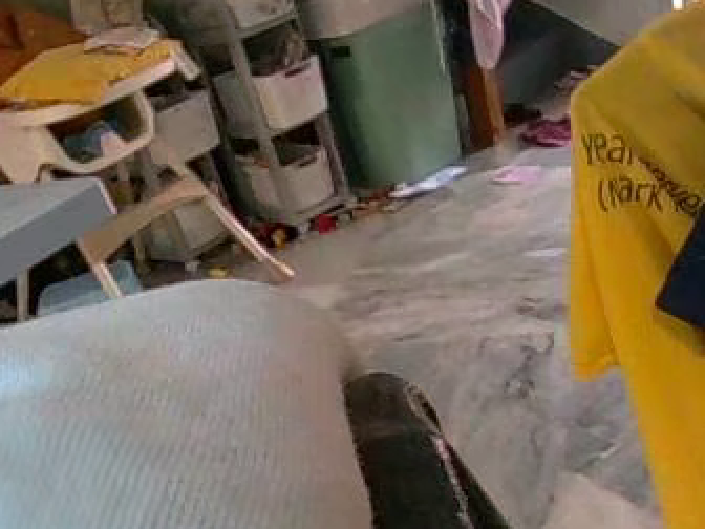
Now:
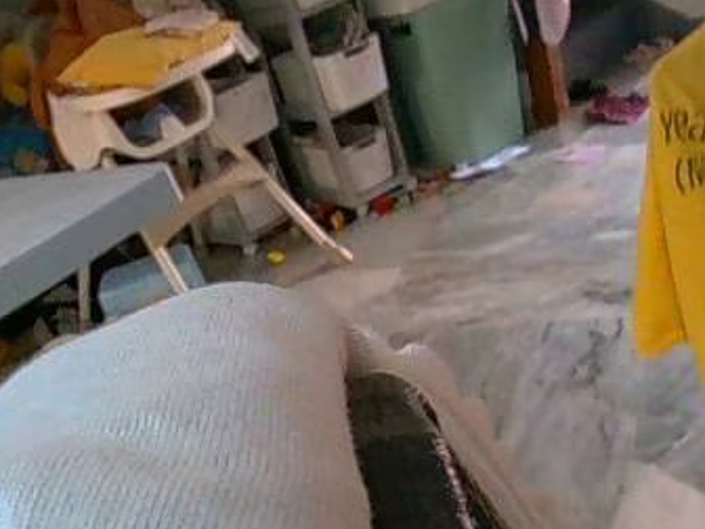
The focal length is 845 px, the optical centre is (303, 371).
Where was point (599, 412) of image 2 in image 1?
[531, 424]
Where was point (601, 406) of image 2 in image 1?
[533, 418]
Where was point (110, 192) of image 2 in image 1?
[43, 205]
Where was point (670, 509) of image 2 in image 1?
[597, 517]
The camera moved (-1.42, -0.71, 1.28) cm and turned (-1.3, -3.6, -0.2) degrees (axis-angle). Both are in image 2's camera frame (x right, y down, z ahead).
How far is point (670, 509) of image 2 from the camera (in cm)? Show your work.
In image 1: (597, 517)
Lens distortion: small
Without the rotation = (597, 517) rotated by (1.3, 3.6, 0.2) degrees = (656, 502)
Shift in x = 656 - 670 = -14 px
Pixels from centre = 656 - 303 = 353 px
Depth = (focal length · move right - pixels from centre · move ahead) / shift = (845 · (-1.42) - 353 · 1.28) / (-14) = (-1199.9 - 451.84) / (-14) = -1651.74 / (-14) = 118.0 cm
